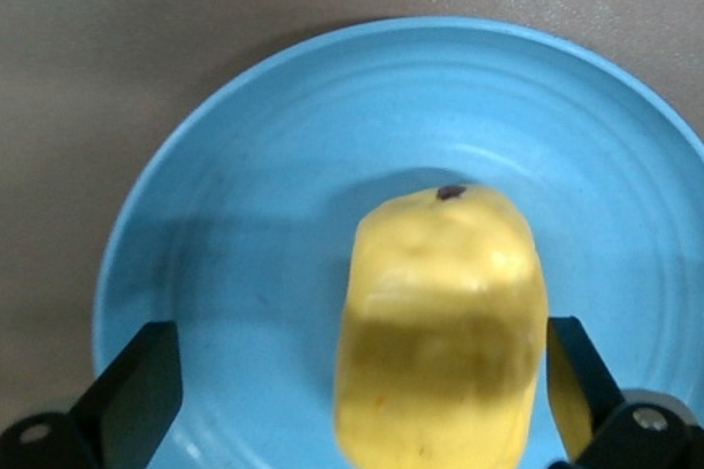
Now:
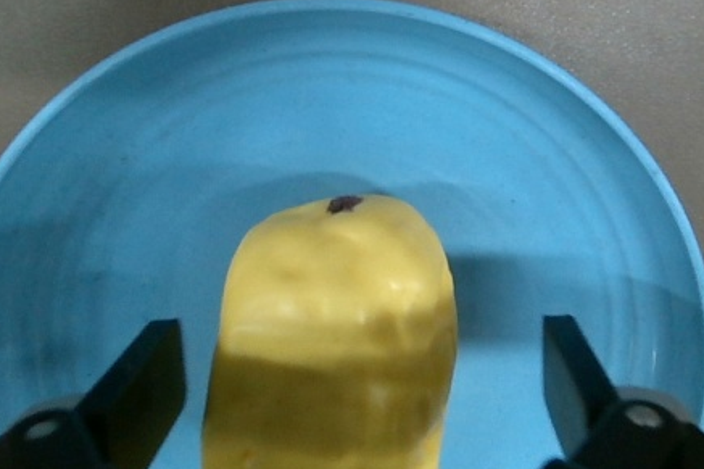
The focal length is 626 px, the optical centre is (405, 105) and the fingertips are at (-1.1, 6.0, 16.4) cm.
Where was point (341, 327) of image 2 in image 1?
[462, 294]
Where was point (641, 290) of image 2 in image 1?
[692, 268]
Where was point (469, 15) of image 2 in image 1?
[544, 29]
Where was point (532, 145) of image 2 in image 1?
[599, 142]
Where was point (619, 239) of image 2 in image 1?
[673, 223]
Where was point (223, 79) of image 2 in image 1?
[332, 87]
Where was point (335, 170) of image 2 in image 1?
[429, 164]
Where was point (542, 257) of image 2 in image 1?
[604, 239]
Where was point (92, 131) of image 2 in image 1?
[224, 132]
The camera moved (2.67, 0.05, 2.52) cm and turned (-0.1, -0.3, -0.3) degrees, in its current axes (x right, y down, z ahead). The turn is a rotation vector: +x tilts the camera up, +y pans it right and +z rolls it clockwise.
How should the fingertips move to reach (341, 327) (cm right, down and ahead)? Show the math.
Same point in image 1: (462, 294)
Lens distortion: small
Corrected for the turn = (462, 294) rotated by (0.1, 0.3, 0.3) degrees = (464, 293)
Parallax in x = 464 − 341 = 123 px
Pixels from centre = 464 − 405 = 59 px
Depth = (focal length × move right − pixels from centre × move ahead) / parallax = (626 × 2.67 − 59 × 2.52) / 123 = (1671.42 − 148.68) / 123 = 1522.74 / 123 = 12.4 cm
Right of the camera = (x − centre x) × depth / focal length = (341 − 405) × 12.4 / 626 = -1.3 cm
Down from the camera = (y − centre y) × depth / focal length = (327 − 105) × 12.4 / 626 = 4.4 cm
From the fingertips = (right, down, depth) − fingertips = (-1.3, 4.4, 12.4) − (-1.1, 6.0, 16.4) = (-0.2, -1.6, -4.0) cm
Would the fingertips close on that exact spot? no
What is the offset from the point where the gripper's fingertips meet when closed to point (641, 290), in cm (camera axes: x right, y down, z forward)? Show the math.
Same point in image 1: (692, 268)
Lens distortion: small
Corrected for the turn = (692, 268) rotated by (0.1, 0.3, 0.3) degrees = (695, 269)
Parallax in x = 695 − 641 = 54 px
Pixels from centre = 695 − 405 = 290 px
Depth = (focal length × move right − pixels from centre × move ahead) / parallax = (626 × 2.67 − 290 × 2.52) / 54 = (1671.42 − 730.8) / 54 = 940.62 / 54 = 17.4 cm
Right of the camera = (x − centre x) × depth / focal length = (641 − 405) × 17.4 / 626 = 6.6 cm
Down from the camera = (y − centre y) × depth / focal length = (290 − 105) × 17.4 / 626 = 5.1 cm
From the fingertips = (right, down, depth) − fingertips = (6.6, 5.1, 17.4) − (-1.1, 6.0, 16.4) = (7.7, -0.9, 1.0) cm
Would the fingertips close on that exact spot? no
